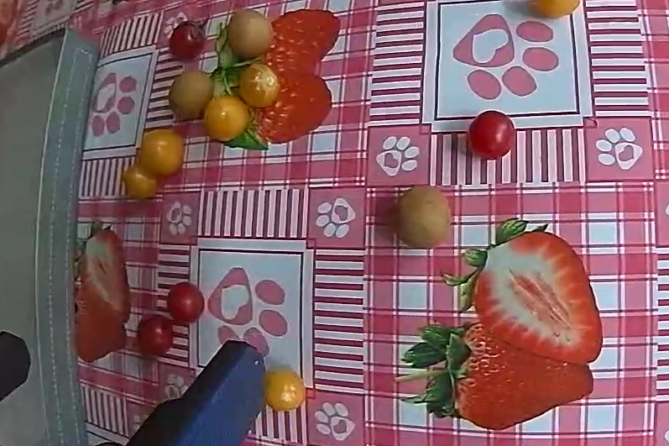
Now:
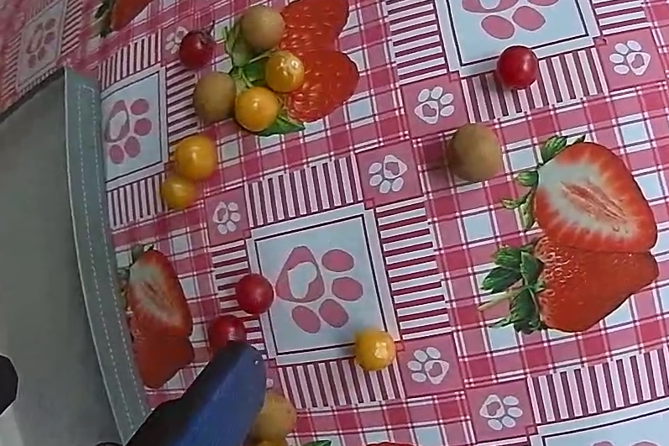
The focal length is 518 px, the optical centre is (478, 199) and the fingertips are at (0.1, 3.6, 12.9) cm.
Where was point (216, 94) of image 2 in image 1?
[191, 93]
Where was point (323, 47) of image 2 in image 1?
[304, 68]
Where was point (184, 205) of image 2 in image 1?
[144, 195]
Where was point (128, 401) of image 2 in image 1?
[58, 368]
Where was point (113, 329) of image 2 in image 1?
[59, 296]
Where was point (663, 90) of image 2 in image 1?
[647, 191]
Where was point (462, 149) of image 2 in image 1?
[405, 213]
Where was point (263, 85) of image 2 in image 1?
[237, 94]
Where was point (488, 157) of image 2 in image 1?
[431, 227]
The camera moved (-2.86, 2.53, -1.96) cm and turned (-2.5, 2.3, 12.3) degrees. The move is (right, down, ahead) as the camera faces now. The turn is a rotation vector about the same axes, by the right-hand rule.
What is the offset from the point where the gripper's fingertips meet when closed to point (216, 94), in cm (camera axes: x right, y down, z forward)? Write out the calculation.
In image 1: (191, 93)
Lens distortion: too large to triangulate
Depth: about 24.8 cm
Right of the camera: about -14.0 cm
Down from the camera: about -5.6 cm
Offset = (right, down, depth) - fingertips = (-14.0, -5.6, 24.8) - (0.1, 3.6, 12.9) = (-14.1, -9.2, 11.9) cm
If I closed now, would that point be between the fingertips? no
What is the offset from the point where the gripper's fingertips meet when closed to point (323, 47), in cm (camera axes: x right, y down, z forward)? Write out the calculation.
In image 1: (304, 68)
Lens distortion: large, but it mostly cancels out here
Without the rotation = (304, 68) rotated by (2.5, -2.3, -12.3) degrees = (252, 85)
Shift in x = 252 - 323 = -71 px
Pixels from centre = 252 - 478 = -226 px
Depth = (focal length * move right - pixels from centre * move ahead) / shift = (518 * (-2.86) - (-226) * (-1.96)) / (-71) = (-1481.48 - 442.96) / (-71) = -1924.44 / (-71) = 27.1 cm
Right of the camera: about -8.6 cm
Down from the camera: about -8.4 cm
Offset = (right, down, depth) - fingertips = (-8.6, -8.4, 27.1) - (0.1, 3.6, 12.9) = (-8.7, -12.0, 14.2) cm
If I closed now, would that point be between the fingertips? no
